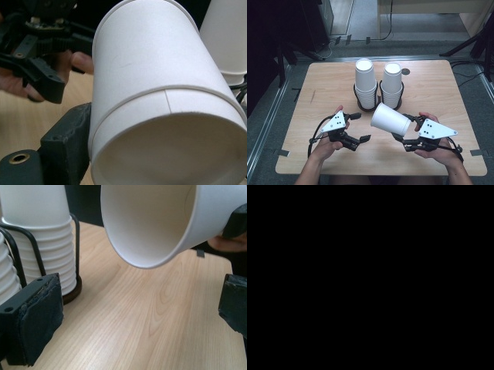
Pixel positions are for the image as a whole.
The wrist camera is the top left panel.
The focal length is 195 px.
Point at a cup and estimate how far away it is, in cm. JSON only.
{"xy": [164, 109], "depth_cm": 5.9}
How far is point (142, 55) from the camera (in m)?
0.080
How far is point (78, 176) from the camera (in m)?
0.076
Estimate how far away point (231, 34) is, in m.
0.238
